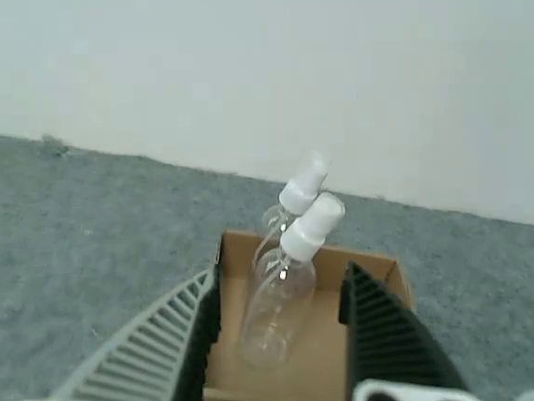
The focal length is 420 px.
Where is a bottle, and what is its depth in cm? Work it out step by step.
Pixel: (283, 274)
Edges: (255, 266), (314, 288)
Span in the image = sqrt((314 - 255)**2 + (288 - 266)**2) = 63 px
Real span ~ 4.1 cm
Depth = focal length * real span / span in the image = 420 * 4.1 / 63 = 27.3 cm
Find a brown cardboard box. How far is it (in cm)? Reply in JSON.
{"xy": [300, 395], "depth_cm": 29.3}
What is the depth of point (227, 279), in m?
0.362
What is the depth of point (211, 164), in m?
0.548
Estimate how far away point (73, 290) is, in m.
0.311
